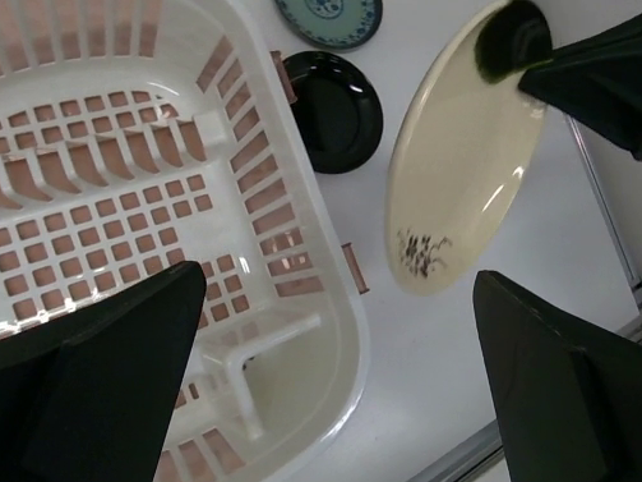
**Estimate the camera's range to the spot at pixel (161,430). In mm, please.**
Somewhere near 127 mm.

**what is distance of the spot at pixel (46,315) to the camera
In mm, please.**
Somewhere near 453 mm.

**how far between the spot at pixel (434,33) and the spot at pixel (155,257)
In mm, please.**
Around 479 mm.

